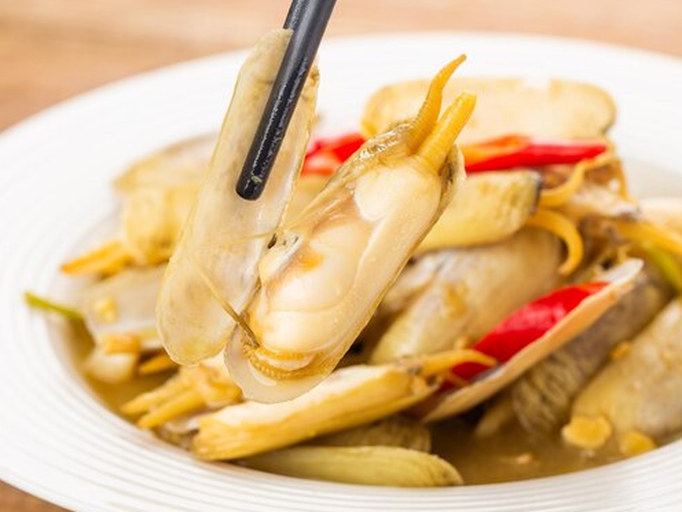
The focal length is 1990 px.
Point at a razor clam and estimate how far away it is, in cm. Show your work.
Position in the image: (347, 252)
Edges: (245, 392), (462, 57)
Apparent size = √((462 − 245)² + (392 − 57)²) = 399 px
Real size ≈ 5.6 cm
Distance = focal length × real size / apparent size = 1990 × 5.6 / 399 = 27.9 cm
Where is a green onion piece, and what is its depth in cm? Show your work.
Position in the image: (52, 307)
Edges: (24, 296), (83, 320)
Apparent size = √((83 − 24)² + (320 − 296)²) = 64 px
Real size ≈ 1.2 cm
Distance = focal length × real size / apparent size = 1990 × 1.2 / 64 = 37.3 cm
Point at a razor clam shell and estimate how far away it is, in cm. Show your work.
Position in the image: (248, 223)
Edges: (182, 364), (289, 30)
Apparent size = √((289 − 182)² + (364 − 30)²) = 351 px
Real size ≈ 4.9 cm
Distance = focal length × real size / apparent size = 1990 × 4.9 / 351 = 27.8 cm
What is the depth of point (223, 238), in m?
0.28
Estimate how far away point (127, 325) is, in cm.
37.1
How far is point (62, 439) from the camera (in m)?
0.33
